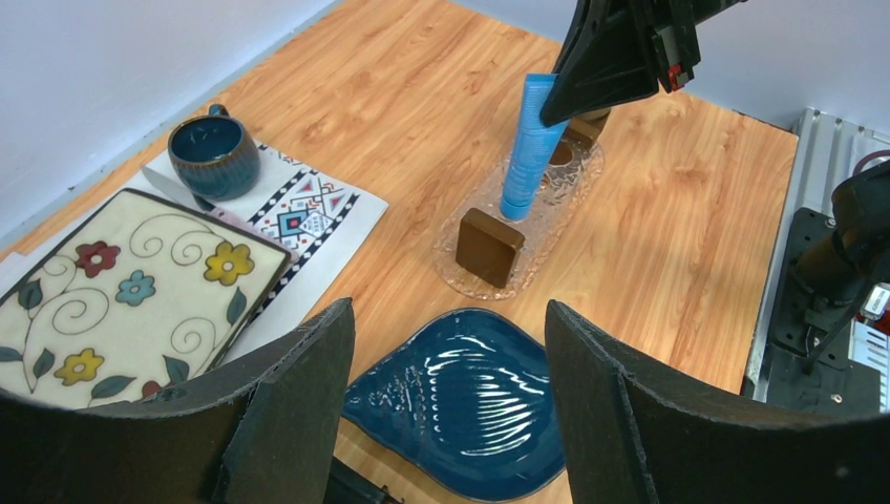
the light blue toothpaste seen at (535, 142) left or right of hand - right
the dark blue leaf-shaped dish seen at (452, 401) depth (from camera) - 38.6 cm
L/R offset to the dark blue leaf-shaped dish seen at (452, 401) - 0.1 cm right
